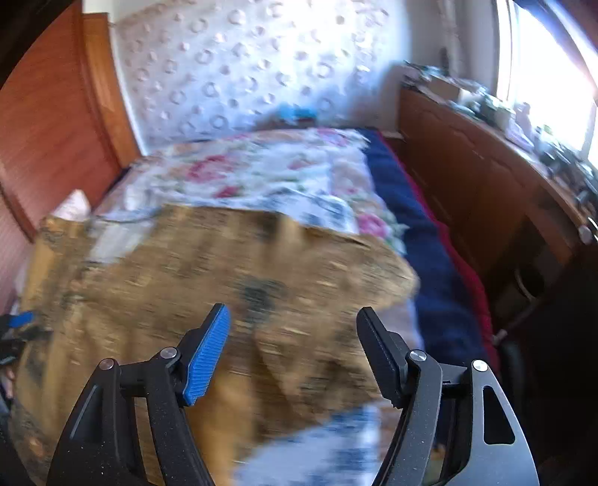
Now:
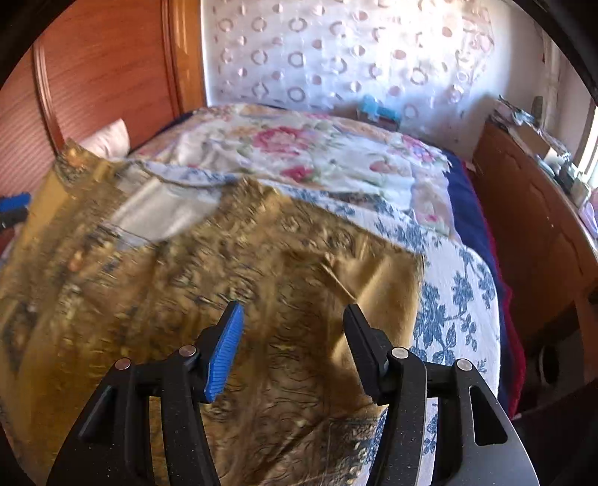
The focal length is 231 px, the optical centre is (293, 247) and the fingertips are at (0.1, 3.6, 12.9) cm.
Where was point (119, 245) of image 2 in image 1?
[103, 266]
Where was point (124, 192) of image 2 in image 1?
[94, 237]
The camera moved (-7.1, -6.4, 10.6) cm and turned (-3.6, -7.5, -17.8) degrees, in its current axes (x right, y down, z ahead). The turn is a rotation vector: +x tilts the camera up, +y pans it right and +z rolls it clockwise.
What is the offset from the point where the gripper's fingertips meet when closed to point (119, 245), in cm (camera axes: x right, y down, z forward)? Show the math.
Same point in image 1: (103, 266)
Lens distortion: too large to triangulate
Estimated depth ~ 15.7 cm
Right of the camera ~ -14.8 cm
Down from the camera ~ -0.2 cm
From the fingertips = (right, down, depth) - fingertips = (-14.8, -0.2, 15.7) - (0.1, 3.6, 12.9) = (-14.9, -3.8, 2.8) cm
Between the fingers? no
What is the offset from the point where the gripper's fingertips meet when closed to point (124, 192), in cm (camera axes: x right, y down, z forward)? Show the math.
Same point in image 1: (94, 237)
Lens distortion: too large to triangulate
Estimated depth ~ 20.5 cm
Right of the camera ~ -19.1 cm
Down from the camera ~ -6.2 cm
From the fingertips = (right, down, depth) - fingertips = (-19.1, -6.2, 20.5) - (0.1, 3.6, 12.9) = (-19.2, -9.8, 7.6) cm
Between the fingers? no
